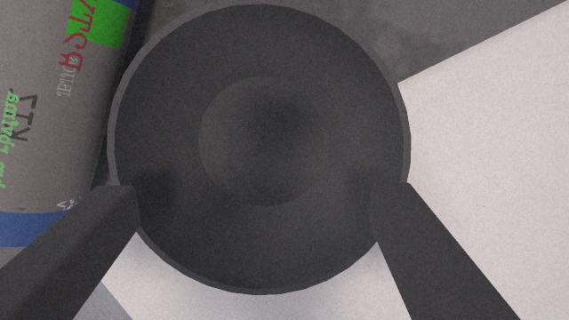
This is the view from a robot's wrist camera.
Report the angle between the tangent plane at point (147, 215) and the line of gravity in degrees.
18
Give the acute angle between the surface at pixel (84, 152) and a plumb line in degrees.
14
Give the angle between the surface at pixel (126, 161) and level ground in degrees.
72
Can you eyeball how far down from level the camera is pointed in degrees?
78
